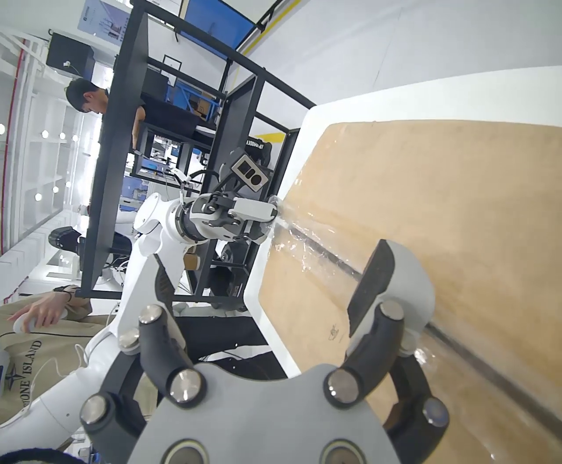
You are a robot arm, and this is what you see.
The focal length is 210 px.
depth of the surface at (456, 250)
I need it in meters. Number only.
0.120
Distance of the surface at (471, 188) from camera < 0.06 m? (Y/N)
N.
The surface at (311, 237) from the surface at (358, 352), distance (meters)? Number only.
0.164
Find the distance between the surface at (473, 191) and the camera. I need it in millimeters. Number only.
117
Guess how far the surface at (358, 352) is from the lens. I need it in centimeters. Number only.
6.6
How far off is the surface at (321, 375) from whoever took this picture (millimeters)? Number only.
60
